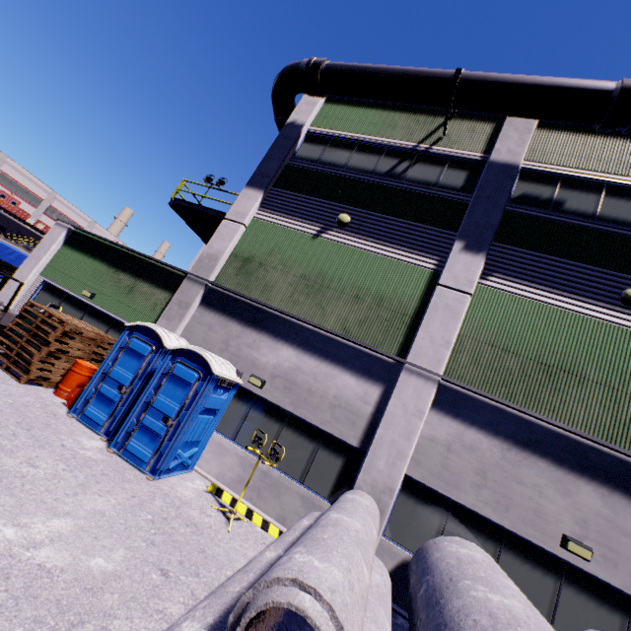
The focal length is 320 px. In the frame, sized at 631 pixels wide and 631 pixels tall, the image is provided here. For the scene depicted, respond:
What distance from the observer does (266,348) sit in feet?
32.0

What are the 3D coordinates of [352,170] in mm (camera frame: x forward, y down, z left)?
(11812, -5445, -1384)

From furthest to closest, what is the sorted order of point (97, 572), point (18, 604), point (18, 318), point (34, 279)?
point (34, 279)
point (18, 318)
point (97, 572)
point (18, 604)

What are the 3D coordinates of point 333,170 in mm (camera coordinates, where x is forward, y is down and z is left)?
(11852, -5463, -685)

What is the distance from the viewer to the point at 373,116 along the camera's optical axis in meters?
12.4

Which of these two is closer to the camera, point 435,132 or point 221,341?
point 221,341

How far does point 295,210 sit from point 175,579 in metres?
10.4

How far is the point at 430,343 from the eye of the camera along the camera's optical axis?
8516 mm

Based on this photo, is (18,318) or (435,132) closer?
(18,318)

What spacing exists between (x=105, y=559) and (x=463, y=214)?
11.4 meters

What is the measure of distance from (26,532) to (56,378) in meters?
6.65

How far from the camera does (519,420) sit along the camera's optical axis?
7.60 metres

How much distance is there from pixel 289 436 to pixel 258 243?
6.64m

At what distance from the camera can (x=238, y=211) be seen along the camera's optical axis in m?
11.9

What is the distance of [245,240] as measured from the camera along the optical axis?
11.5 metres

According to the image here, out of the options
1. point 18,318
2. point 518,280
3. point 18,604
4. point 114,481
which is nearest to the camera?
point 18,604

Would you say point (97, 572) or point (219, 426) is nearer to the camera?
point (97, 572)

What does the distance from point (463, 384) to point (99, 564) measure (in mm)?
7728

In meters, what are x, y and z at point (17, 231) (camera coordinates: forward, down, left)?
(52.62, -14.06, 49.75)

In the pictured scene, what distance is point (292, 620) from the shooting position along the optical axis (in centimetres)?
348

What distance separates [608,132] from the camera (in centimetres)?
988

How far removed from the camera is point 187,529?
5840 millimetres

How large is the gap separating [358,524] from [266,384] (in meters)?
5.09
